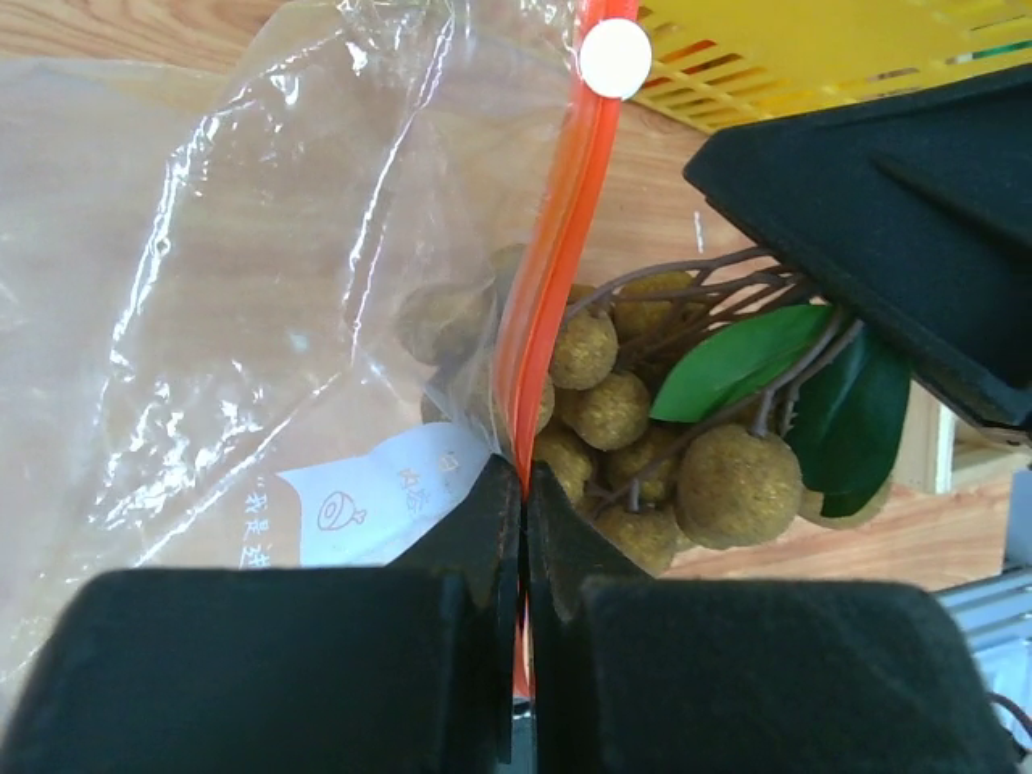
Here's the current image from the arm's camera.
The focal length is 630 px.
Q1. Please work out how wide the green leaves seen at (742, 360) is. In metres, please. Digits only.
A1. 0.016

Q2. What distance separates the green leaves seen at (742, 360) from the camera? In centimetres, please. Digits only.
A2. 13.5

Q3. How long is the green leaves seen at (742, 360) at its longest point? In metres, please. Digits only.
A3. 0.041

